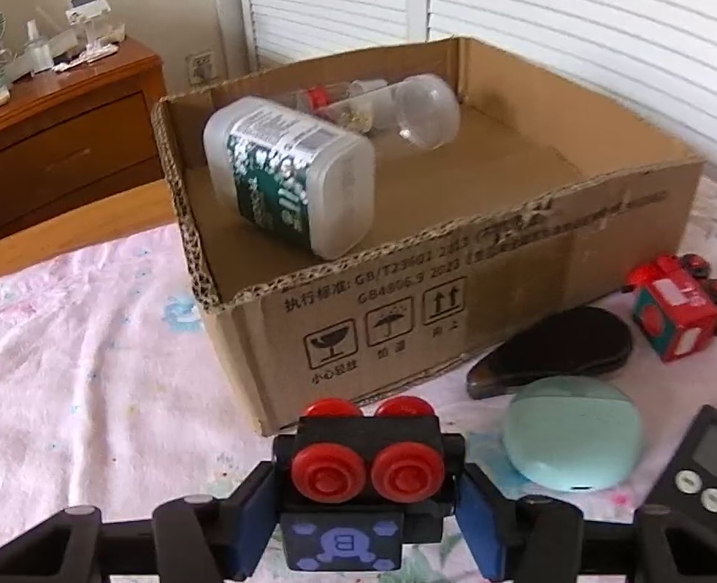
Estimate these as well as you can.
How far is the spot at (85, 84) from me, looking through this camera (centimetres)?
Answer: 88.6
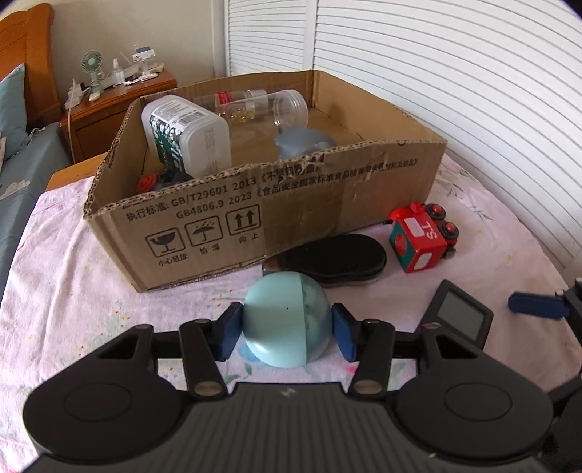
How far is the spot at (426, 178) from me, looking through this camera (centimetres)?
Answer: 19.4
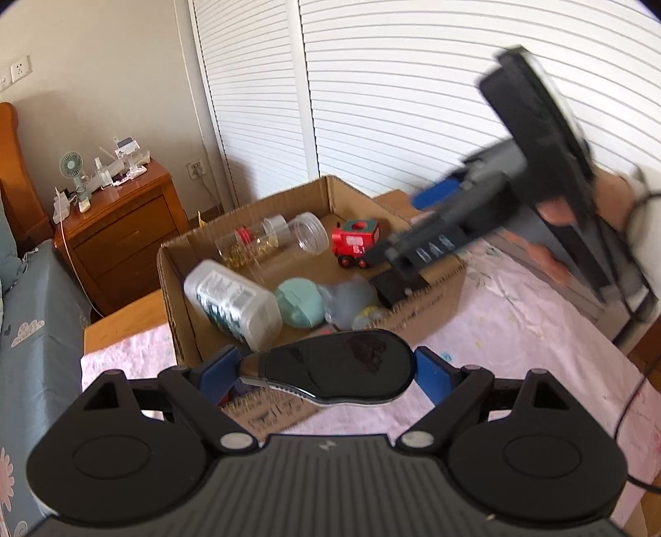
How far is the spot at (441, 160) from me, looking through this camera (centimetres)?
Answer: 50.3
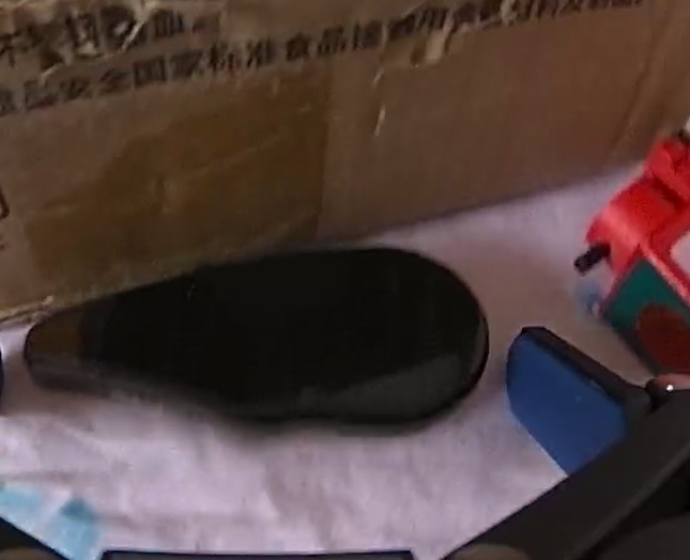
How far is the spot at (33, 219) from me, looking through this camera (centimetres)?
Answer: 12.9
